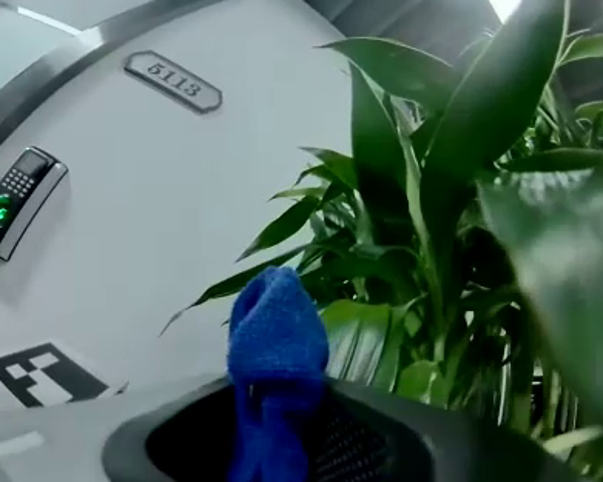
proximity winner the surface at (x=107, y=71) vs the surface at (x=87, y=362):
the surface at (x=87, y=362)
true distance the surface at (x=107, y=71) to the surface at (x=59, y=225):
15.4 inches
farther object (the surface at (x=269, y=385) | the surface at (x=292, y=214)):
the surface at (x=292, y=214)
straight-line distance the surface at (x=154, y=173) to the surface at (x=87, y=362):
14.0 inches
